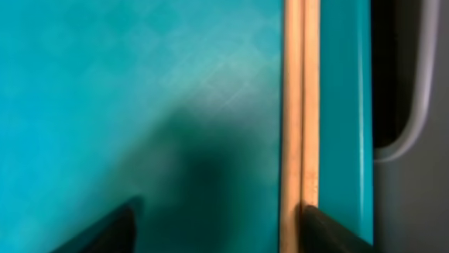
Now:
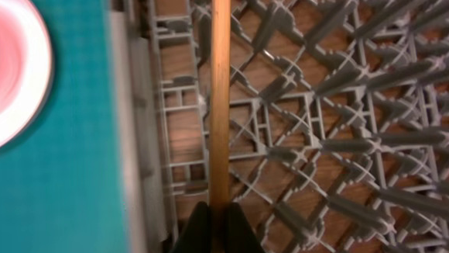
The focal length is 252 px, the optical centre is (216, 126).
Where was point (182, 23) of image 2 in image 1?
out of view
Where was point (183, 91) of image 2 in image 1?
out of view
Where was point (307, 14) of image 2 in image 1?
out of view
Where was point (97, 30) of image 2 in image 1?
out of view
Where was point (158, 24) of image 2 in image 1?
out of view
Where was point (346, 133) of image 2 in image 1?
out of view
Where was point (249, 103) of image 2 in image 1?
out of view
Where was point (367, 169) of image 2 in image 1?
out of view
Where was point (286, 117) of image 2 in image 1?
out of view
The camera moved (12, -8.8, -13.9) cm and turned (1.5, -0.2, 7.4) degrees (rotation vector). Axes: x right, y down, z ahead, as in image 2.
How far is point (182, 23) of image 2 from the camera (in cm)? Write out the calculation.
Same point in image 1: out of view, so can't triangulate
Depth ≈ 24.7 cm
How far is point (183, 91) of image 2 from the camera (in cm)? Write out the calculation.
Same point in image 1: out of view, so can't triangulate
Depth ≈ 24.9 cm
